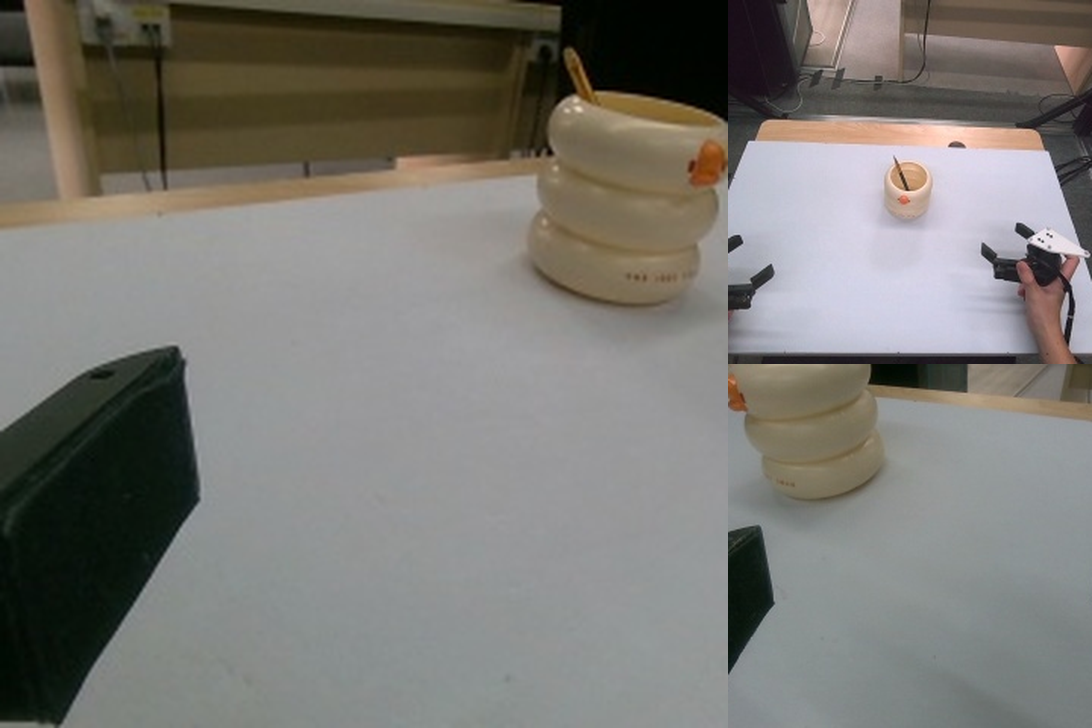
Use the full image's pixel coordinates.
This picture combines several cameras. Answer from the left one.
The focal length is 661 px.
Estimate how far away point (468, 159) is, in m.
1.949
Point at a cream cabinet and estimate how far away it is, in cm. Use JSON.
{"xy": [307, 83], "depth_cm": 158.7}
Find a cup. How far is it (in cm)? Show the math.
Pixel: (632, 195)
Opposite edges: (549, 162), (714, 223)
Size in the image = √((714 − 549)² + (223 − 162)²) = 176 px
True size ≈ 9.6 cm
Distance from the camera = focal length × true size ÷ size in the image = 661 × 9.6 ÷ 176 = 36.1 cm
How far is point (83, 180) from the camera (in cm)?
150.8
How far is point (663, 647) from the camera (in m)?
0.186
